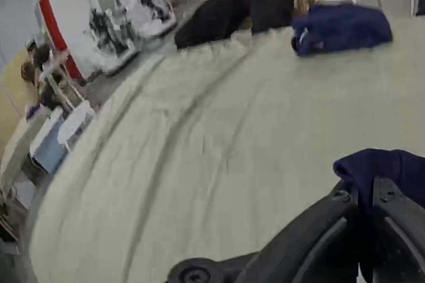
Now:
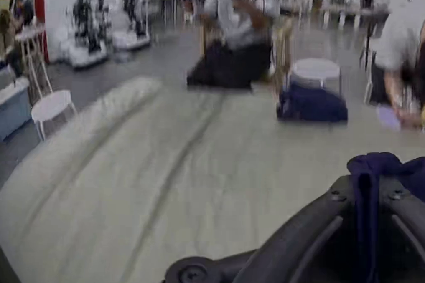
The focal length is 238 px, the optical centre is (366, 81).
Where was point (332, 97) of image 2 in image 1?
[364, 11]
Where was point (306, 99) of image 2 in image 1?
[329, 21]
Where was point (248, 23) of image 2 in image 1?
out of view
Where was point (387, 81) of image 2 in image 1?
out of view
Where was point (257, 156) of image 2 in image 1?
[265, 115]
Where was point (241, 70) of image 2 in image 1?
[252, 12]
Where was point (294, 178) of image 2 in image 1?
[317, 141]
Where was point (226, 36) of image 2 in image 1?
out of view
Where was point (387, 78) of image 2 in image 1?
out of view
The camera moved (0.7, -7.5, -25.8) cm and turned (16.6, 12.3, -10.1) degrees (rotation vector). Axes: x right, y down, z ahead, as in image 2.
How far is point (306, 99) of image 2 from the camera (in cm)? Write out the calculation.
In image 1: (329, 21)
Lens distortion: small
Corrected for the turn = (329, 21) rotated by (-16.6, -12.3, 10.1) degrees = (282, 80)
Parallax in x = 282 − 306 = -24 px
Pixels from centre = 282 − 366 = -84 px
Depth = (focal length × move right − pixels from centre × move ahead) / parallax = (238 × 0.7 − (-84) × (-25.8)) / (-24) = (166.6 − 2167.2) / (-24) = -2000.6 / (-24) = 83.4 cm
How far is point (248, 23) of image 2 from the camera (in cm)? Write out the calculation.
In image 1: out of view, so can't triangulate
Depth ≈ 121.4 cm
